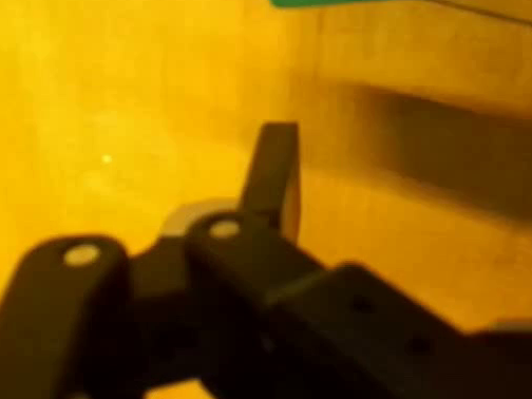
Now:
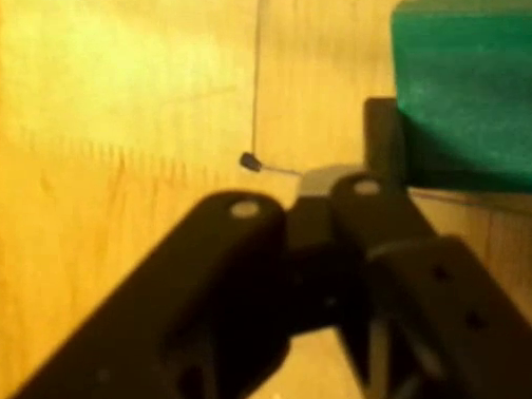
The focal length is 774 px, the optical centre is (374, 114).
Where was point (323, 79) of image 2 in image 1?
out of view
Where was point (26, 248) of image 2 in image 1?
out of view
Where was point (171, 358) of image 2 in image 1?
on the gripper
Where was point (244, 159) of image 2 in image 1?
out of view
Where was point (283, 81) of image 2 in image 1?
out of view
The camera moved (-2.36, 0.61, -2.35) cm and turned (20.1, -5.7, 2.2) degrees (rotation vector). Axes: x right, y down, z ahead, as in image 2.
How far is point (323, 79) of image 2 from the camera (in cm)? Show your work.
Match in image 1: out of view, so can't triangulate
Depth ≈ 20.3 cm
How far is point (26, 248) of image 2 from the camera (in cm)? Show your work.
Match in image 1: out of view, so can't triangulate
Depth ≈ 24.7 cm
